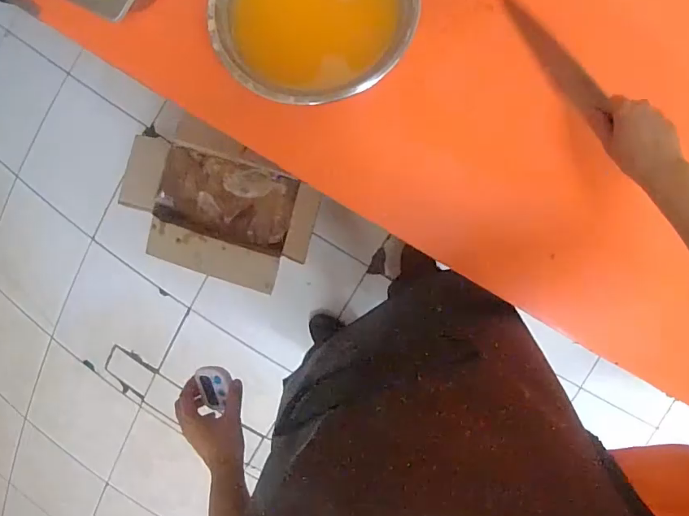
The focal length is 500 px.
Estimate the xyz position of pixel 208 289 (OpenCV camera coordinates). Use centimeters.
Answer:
(-41.8, 10.2, 150.0)

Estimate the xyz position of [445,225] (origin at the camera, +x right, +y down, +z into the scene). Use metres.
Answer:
(0.125, -0.040, 0.609)

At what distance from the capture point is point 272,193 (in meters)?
1.29

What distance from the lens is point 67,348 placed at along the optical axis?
1.58m

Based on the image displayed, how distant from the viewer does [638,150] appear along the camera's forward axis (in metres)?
0.45

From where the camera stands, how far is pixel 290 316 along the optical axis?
1.49 metres

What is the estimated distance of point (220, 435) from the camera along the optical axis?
63.9 centimetres

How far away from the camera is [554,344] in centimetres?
60.9

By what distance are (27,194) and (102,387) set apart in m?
0.71

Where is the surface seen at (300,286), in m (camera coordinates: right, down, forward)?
(-0.130, 0.085, 1.470)

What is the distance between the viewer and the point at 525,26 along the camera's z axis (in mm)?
561

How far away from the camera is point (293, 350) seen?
152.1 cm

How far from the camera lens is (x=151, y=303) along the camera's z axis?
1.51m
